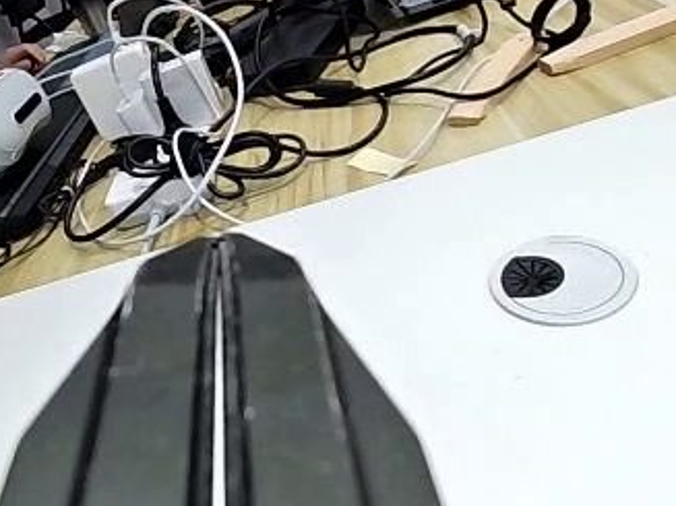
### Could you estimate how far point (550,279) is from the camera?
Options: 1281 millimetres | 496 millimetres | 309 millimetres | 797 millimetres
309 millimetres

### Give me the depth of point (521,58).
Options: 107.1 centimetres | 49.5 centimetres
49.5 centimetres

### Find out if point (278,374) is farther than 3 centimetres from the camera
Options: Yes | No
Yes

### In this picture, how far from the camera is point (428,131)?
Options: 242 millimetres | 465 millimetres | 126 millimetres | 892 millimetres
465 millimetres

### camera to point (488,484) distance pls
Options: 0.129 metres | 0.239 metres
0.239 metres

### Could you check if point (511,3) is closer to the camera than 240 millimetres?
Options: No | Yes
No

